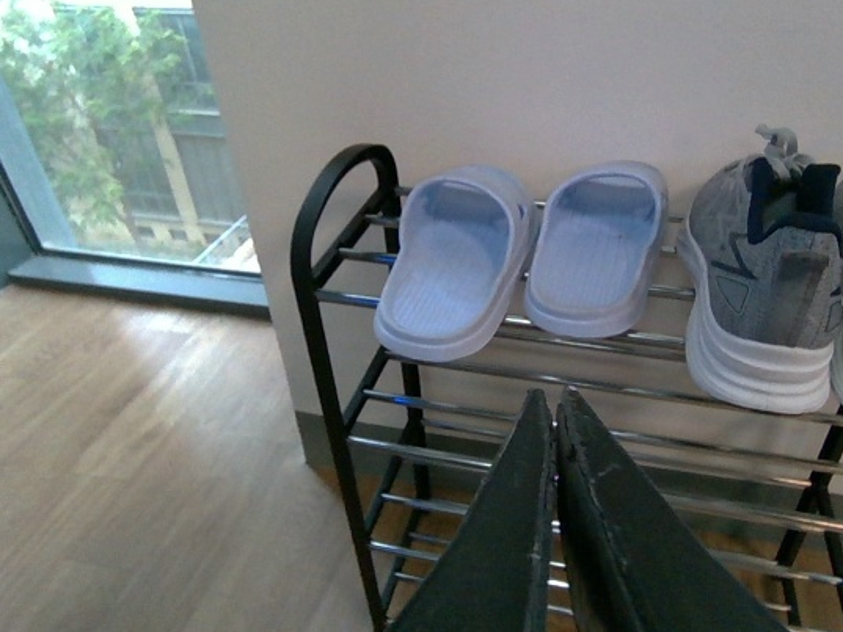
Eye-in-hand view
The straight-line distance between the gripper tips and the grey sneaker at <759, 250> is 278 millimetres.
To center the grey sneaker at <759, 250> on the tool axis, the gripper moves 132 millimetres right and 94 millimetres down.
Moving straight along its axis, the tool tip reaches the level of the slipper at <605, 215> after 368 millimetres.
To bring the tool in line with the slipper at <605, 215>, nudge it right.
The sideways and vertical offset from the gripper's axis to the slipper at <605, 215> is 71 millimetres right and 141 millimetres down.
